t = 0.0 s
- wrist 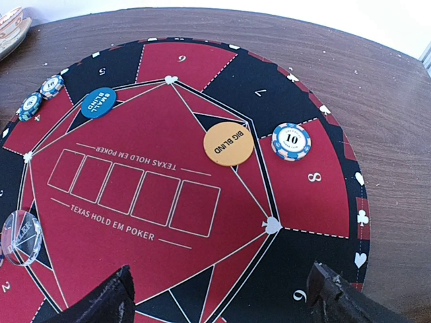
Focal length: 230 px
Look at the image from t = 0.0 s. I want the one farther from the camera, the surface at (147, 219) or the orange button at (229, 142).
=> orange button at (229, 142)
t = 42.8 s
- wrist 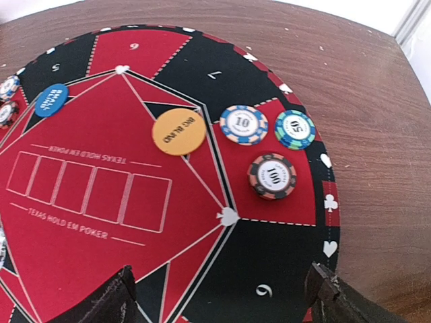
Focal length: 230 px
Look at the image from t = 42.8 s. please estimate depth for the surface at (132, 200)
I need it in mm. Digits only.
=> 179
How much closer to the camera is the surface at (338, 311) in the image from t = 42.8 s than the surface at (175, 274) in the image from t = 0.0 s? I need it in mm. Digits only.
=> 106
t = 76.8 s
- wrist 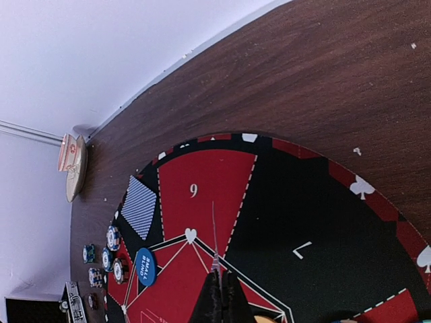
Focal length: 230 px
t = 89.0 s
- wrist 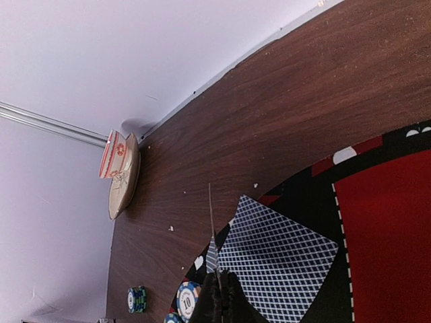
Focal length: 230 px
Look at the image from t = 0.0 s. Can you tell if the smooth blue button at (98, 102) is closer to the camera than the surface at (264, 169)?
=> No.
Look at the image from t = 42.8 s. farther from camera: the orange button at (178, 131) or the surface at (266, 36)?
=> surface at (266, 36)
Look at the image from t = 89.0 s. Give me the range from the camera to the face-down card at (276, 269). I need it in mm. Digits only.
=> 122
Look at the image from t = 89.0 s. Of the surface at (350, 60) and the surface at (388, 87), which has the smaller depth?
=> surface at (388, 87)
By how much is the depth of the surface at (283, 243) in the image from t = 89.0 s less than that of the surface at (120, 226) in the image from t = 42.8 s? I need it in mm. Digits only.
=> 45
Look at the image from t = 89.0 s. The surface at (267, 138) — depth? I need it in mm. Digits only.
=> 168
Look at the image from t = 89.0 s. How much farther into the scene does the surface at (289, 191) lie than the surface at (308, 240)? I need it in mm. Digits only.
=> 23
